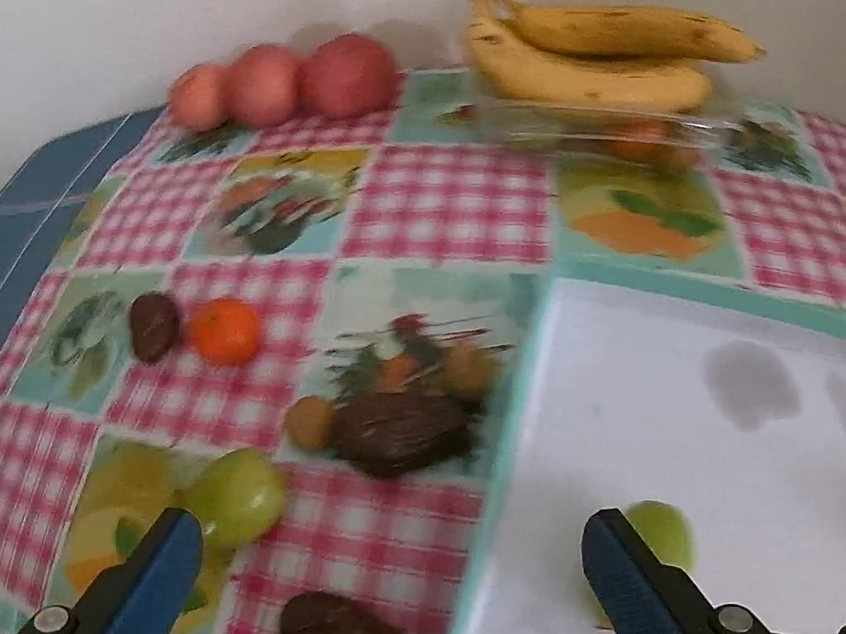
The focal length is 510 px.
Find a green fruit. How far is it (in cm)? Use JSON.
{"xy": [236, 499], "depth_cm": 19.9}
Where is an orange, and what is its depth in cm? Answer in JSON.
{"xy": [223, 327], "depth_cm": 25.3}
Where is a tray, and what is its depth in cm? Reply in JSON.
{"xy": [764, 417], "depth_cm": 19.2}
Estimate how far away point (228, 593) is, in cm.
21.0
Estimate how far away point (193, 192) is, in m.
0.366
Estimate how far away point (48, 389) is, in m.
0.299
